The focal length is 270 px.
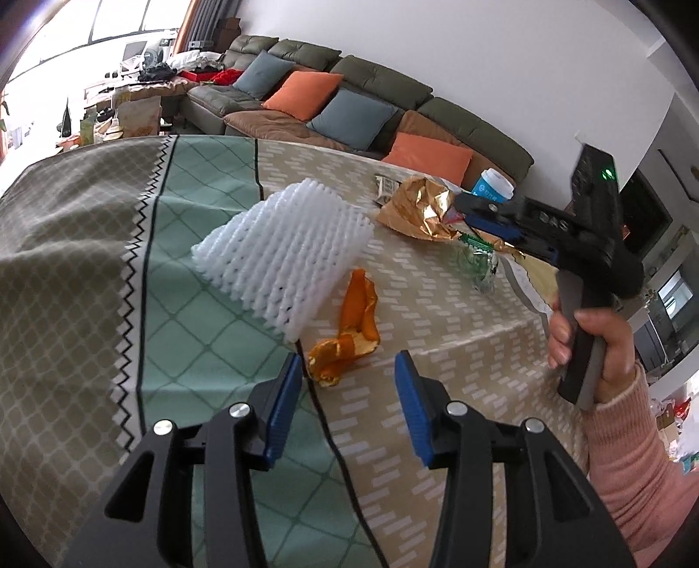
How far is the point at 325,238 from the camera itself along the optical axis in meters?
0.16

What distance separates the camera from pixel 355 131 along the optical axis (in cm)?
123.3

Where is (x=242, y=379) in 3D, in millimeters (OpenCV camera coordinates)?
(-49, 40, 109)

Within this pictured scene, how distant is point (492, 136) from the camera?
1.12 metres

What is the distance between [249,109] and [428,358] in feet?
5.65

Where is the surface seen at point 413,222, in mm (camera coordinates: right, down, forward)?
(60, -66, 252)

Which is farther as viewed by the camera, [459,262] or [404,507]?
[459,262]

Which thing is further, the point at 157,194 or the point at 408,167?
the point at 408,167

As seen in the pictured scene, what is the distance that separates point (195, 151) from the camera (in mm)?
188

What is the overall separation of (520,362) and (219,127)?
5.635ft

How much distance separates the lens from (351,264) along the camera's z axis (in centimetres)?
16.8

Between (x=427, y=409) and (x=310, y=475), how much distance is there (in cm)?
5.9

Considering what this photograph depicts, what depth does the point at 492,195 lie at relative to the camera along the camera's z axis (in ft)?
1.14

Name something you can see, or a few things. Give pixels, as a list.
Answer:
- orange peel (350, 332)

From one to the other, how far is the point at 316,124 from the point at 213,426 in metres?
1.55

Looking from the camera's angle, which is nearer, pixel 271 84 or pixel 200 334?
pixel 200 334

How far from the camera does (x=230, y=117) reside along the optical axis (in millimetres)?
1142

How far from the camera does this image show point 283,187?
0.695 ft
